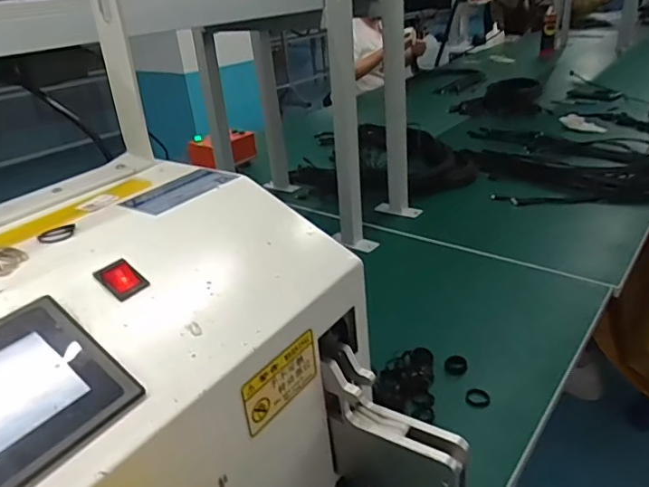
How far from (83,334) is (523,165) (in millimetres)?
1120

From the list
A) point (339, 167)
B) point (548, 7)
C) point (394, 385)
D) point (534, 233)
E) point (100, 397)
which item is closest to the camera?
point (100, 397)

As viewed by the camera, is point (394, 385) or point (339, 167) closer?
point (394, 385)

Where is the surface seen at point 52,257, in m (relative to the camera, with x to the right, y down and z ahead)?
(-0.199, 0.010, 0.369)

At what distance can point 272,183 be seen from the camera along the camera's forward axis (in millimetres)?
1200

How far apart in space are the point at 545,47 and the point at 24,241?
2.453m

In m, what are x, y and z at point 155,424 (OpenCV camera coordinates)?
(-0.099, 0.106, 0.295)

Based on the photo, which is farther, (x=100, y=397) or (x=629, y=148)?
(x=629, y=148)

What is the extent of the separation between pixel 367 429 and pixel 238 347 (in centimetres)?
15.1

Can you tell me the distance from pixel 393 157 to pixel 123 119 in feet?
1.890

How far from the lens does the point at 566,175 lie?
1.083m

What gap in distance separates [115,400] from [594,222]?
0.861 m

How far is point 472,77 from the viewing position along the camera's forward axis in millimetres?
1874

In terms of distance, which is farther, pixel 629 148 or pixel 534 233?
pixel 629 148

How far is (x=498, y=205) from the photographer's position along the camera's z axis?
103.6cm

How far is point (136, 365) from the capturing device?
1.048ft

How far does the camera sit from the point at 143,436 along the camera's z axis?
289 millimetres

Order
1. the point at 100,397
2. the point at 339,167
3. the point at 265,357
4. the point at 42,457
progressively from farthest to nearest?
1. the point at 339,167
2. the point at 265,357
3. the point at 100,397
4. the point at 42,457

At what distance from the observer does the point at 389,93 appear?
937mm

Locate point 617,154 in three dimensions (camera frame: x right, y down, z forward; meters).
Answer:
(0.713, -0.217, 1.226)

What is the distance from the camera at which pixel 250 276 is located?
39.7 cm

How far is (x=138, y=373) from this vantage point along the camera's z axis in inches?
12.43

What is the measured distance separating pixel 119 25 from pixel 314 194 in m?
0.717
